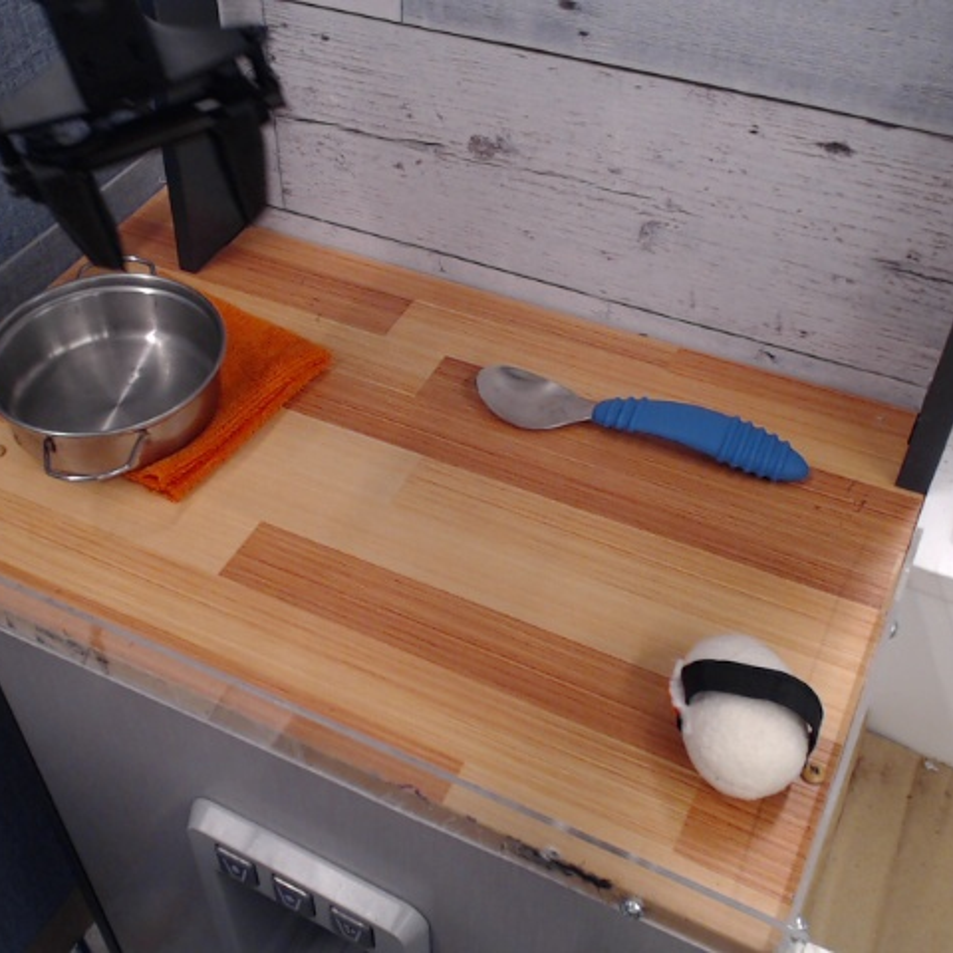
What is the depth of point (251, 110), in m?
0.413
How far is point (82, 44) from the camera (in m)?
0.378
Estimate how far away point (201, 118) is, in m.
0.420
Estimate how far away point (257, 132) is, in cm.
42.0
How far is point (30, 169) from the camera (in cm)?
40.8
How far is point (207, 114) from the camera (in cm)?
41.9
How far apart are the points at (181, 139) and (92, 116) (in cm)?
3.5
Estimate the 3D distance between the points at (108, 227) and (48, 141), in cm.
4.6
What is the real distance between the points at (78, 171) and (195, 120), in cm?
4.4
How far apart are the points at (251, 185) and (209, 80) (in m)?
0.039
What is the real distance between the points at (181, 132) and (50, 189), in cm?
4.9
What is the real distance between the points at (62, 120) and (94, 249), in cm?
5.3
